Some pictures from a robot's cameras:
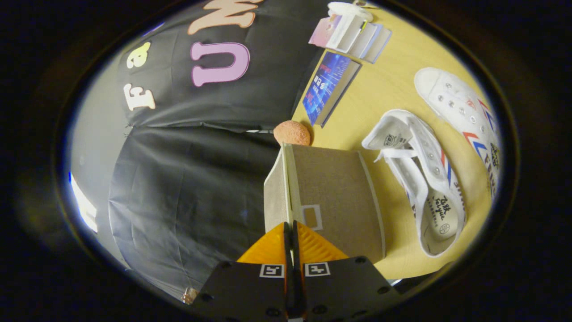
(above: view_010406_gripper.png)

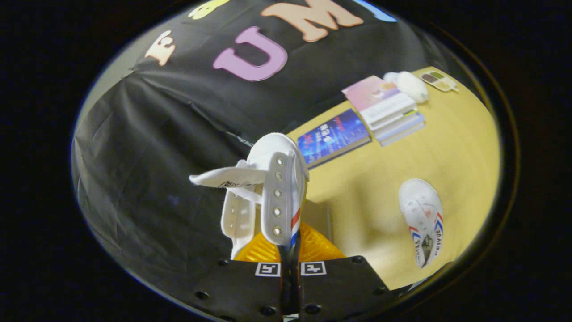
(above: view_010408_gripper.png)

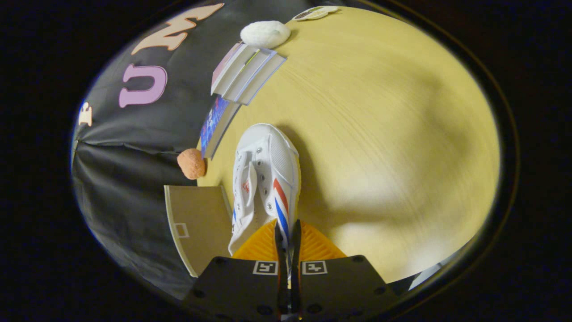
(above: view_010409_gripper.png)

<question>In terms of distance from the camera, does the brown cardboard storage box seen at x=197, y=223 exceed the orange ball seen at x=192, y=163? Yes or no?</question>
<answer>no</answer>
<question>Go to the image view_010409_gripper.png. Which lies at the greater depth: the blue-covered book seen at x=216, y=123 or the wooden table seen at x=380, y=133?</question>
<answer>the blue-covered book</answer>
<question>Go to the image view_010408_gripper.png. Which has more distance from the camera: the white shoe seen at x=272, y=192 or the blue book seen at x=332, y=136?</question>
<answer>the blue book</answer>
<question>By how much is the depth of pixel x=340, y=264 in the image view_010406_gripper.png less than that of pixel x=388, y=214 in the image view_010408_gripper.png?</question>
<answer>0.197 m</answer>
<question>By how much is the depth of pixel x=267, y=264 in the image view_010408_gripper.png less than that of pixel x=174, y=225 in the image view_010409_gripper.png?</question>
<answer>0.150 m</answer>
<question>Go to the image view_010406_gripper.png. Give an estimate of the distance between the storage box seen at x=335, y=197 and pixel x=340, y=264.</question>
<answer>0.137 m</answer>
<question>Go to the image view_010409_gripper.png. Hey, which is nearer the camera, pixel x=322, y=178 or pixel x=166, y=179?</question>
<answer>pixel x=322, y=178</answer>
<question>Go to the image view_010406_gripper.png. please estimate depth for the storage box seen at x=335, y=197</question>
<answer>0.194 m</answer>
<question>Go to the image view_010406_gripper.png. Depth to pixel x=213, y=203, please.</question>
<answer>0.613 m</answer>
